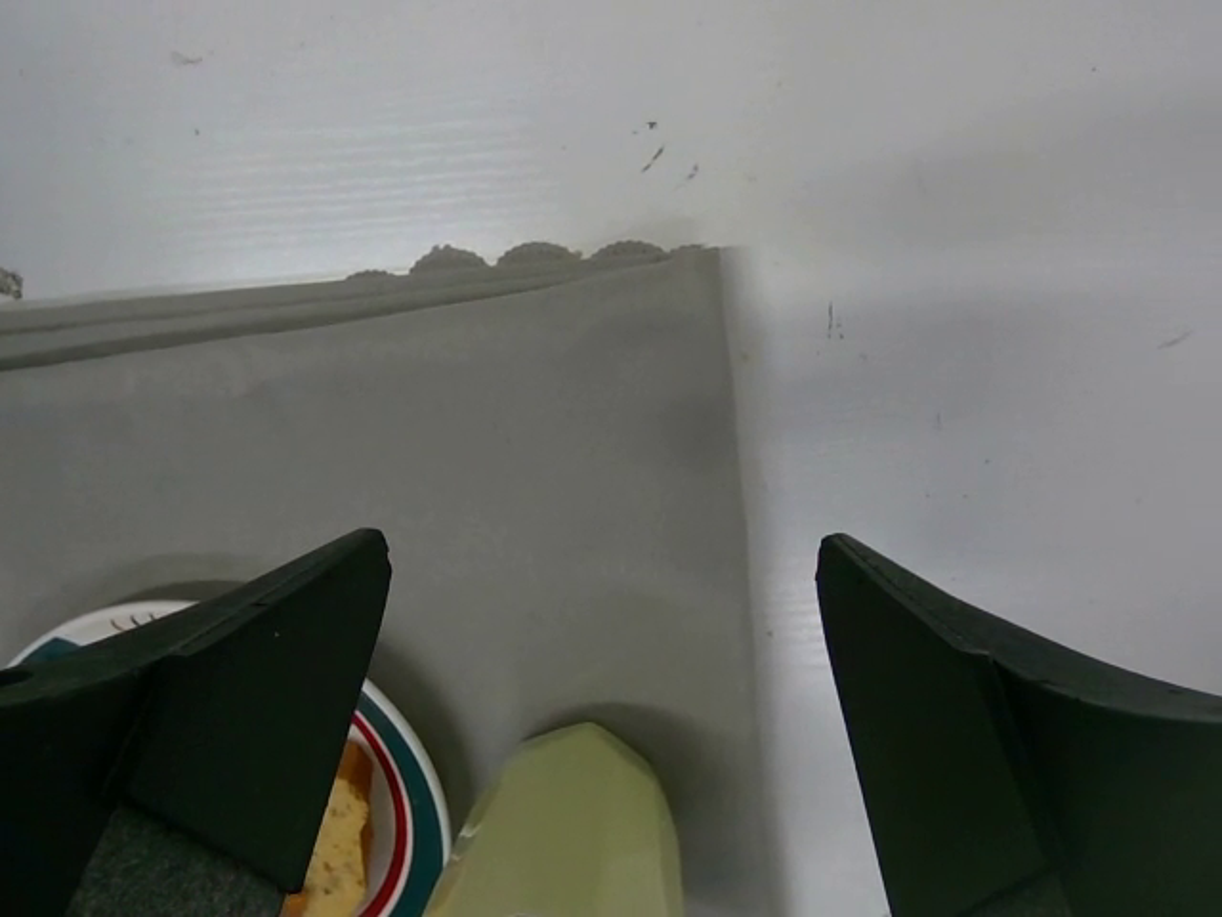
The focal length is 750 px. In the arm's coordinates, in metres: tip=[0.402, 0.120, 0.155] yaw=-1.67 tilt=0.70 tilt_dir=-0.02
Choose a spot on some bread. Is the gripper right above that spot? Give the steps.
Bread: at (337, 877)
Spot straight below the gripper: (639, 445)
Gap right in the picture: about -0.118 m
Gap up in the picture: about -0.169 m
Picture right, in the arm's axes = (cos(yaw), sin(yaw)) = (cos(-1.67), sin(-1.67)) = (-0.099, -0.995)
Picture up, in the arm's axes = (-sin(yaw), cos(yaw)) = (0.995, -0.099)
Move = gap right * picture right + gap up * picture up = -0.118 * (-0.099, -0.995) + (-0.169) * (0.995, -0.099) = (-0.156, 0.134) m
New position = tip + move = (0.402, 0.120) + (-0.156, 0.134) = (0.246, 0.254) m
Distance to move = sqrt((-0.156)^2 + 0.134^2) = 0.206 m
Lined up (within 0.02 m)? 0.206 >= 0.02, so no
